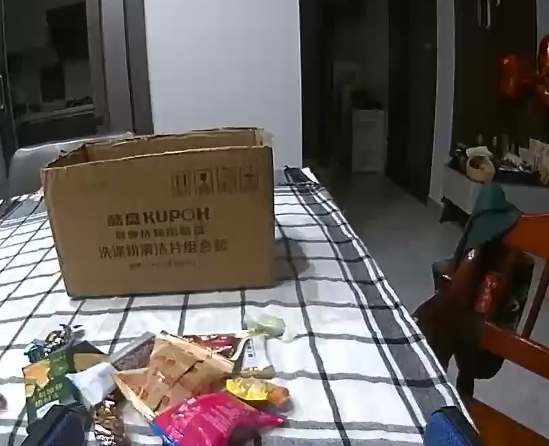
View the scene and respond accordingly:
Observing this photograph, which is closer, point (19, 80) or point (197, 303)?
point (197, 303)

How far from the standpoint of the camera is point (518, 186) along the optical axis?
2198 mm

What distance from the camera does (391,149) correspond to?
360.8 centimetres

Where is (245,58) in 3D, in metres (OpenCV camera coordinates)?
(-0.105, -0.649, 1.542)

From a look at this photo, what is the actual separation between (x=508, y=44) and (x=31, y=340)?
2884 mm

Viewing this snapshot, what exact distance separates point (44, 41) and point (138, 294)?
152.26 inches

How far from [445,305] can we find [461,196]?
203.0 centimetres

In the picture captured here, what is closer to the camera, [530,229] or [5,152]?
[530,229]

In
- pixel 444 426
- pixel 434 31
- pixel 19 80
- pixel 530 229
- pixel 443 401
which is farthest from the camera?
pixel 19 80

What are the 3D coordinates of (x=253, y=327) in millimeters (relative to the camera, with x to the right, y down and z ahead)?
(-19, 95, 368)

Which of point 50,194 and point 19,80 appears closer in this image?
point 50,194

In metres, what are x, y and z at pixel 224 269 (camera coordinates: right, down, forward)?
(-0.052, 0.048, 0.423)

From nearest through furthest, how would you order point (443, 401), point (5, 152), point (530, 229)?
point (443, 401) < point (530, 229) < point (5, 152)

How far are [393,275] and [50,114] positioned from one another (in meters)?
3.17

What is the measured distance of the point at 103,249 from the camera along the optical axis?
40.1 cm

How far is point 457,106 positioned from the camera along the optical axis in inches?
94.90

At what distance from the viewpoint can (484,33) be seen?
2.21 meters

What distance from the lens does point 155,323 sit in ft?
1.25

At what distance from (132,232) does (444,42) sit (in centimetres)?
269.7

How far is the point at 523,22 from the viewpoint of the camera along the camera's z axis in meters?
2.16

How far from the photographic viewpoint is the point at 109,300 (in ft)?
1.39

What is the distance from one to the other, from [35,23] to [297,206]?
3795mm

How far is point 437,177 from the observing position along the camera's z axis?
2.76 m
